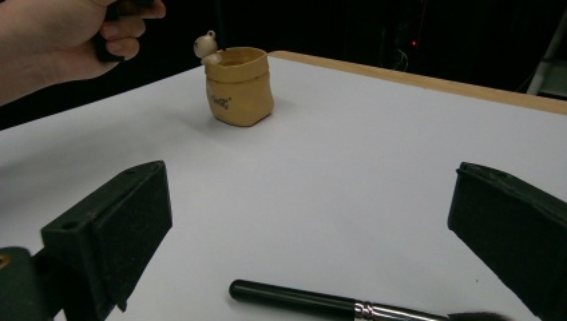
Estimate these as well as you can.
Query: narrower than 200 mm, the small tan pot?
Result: Yes.
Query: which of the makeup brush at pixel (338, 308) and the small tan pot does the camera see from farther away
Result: The small tan pot.
